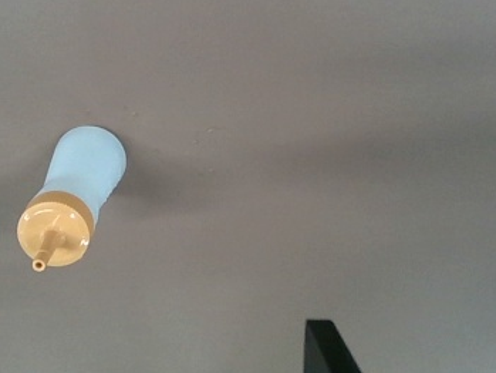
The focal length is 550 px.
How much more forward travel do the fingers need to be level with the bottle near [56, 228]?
That'd be 0.229 m.
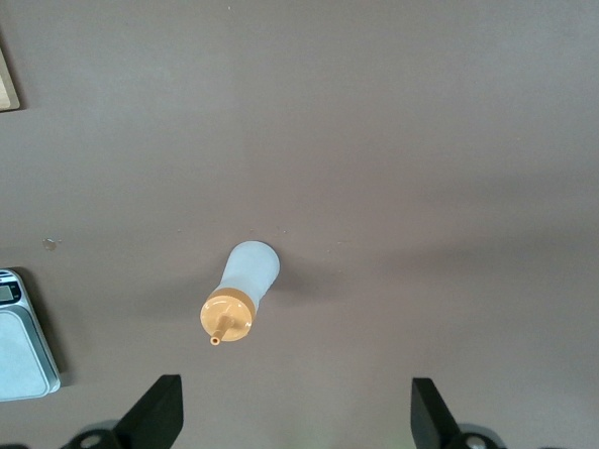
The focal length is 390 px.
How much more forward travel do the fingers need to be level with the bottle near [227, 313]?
That'd be 0.228 m.
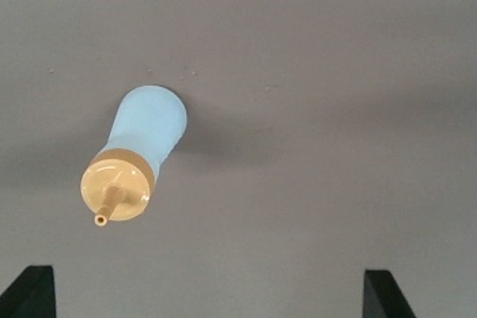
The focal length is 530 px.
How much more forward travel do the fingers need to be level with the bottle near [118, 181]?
That'd be 0.227 m.
